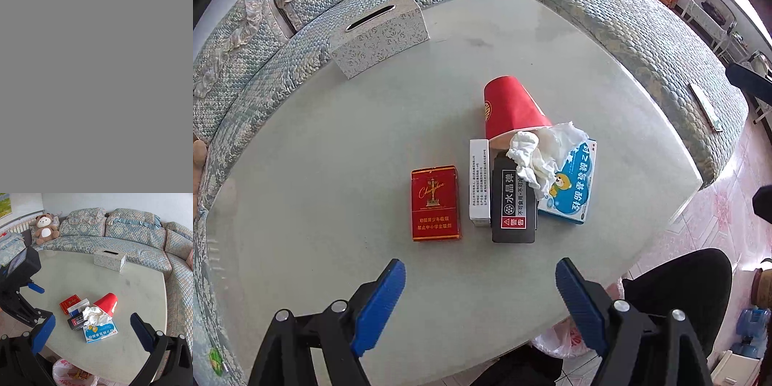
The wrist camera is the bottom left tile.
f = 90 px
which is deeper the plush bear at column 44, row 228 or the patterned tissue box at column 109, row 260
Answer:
The plush bear.
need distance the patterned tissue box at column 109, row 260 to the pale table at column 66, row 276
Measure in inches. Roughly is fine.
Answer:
11 inches.
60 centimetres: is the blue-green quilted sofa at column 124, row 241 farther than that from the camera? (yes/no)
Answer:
Yes.
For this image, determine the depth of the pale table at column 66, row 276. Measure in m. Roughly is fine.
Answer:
0.54 metres.
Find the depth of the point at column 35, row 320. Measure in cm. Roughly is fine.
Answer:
14 centimetres.
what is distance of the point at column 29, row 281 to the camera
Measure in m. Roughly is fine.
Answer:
0.20 metres.
